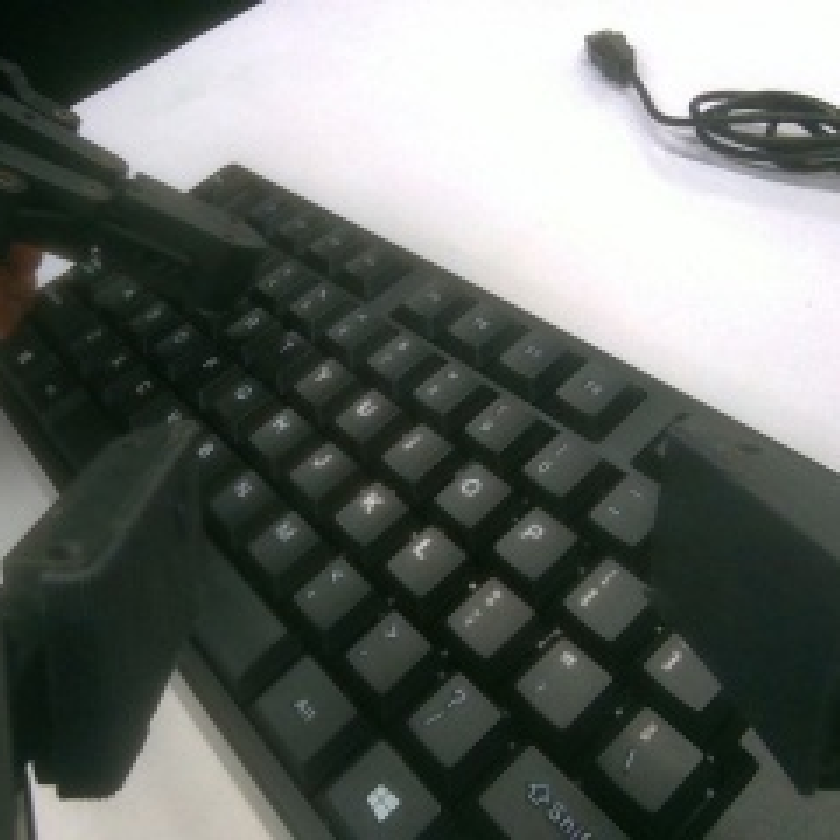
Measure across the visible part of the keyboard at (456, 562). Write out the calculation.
True size ≈ 12.8 cm
Opposite edges: (217, 725), (694, 400)
Size in the image = √((694 - 217)² + (725 - 400)²) = 577 px
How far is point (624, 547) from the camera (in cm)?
15.5
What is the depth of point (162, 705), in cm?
17.8
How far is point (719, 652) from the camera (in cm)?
8.6
